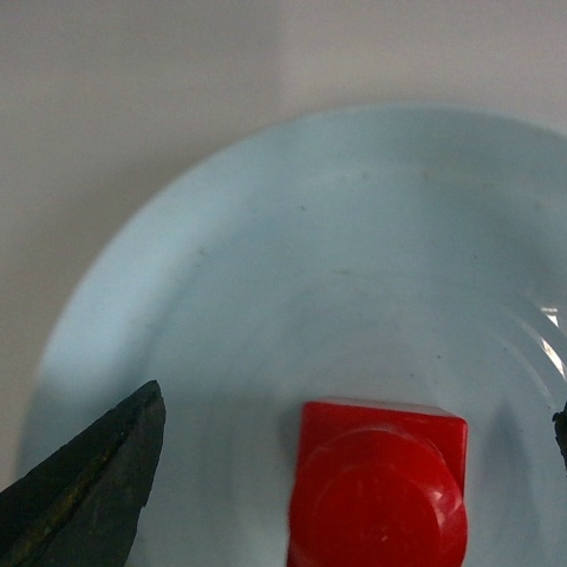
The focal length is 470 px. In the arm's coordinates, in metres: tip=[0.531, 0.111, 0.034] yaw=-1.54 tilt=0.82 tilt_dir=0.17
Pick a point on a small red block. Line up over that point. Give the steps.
Small red block: pixel (378, 484)
Going straight down, the gripper lands at: (364, 406)
Gap right in the picture ≈ 0.005 m
Gap up in the picture ≈ -0.014 m
Picture right, in the arm's axes = (cos(yaw), sin(yaw)) = (cos(-1.54), sin(-1.54)) = (0.031, -1.000)
Picture up, in the arm's axes = (-sin(yaw), cos(yaw)) = (1.000, 0.031)
Move = gap right × picture right + gap up × picture up = 0.005 × (0.031, -1.000) + (-0.014) × (1.000, 0.031) = (-0.014, -0.005) m
Target = tip + move = (0.531, 0.111) + (-0.014, -0.005) = (0.517, 0.106) m
Length of the move = √((-0.014)² + (-0.005)²) = 0.015 m
Lined up before moving (within 0.02 m)? 0.015 < 0.02, so yes
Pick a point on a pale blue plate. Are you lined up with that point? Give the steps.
Pale blue plate: pixel (345, 235)
Going straight down, the gripper lands at: (364, 406)
Gap right in the picture ≈ -0.005 m
Gap up in the picture ≈ 0.047 m
Picture right, in the arm's axes = (cos(yaw), sin(yaw)) = (cos(-1.54), sin(-1.54)) = (0.031, -1.000)
Picture up, in the arm's axes = (-sin(yaw), cos(yaw)) = (1.000, 0.031)
Move = gap right × picture right + gap up × picture up = -0.005 × (0.031, -1.000) + 0.047 × (1.000, 0.031) = (0.047, 0.006) m
Target = tip + move = (0.531, 0.111) + (0.047, 0.006) = (0.578, 0.117) m
Length of the move = √(0.047² + 0.006²) = 0.047 m
Lined up (within 0.02 m)? 0.047 ≥ 0.02, so no
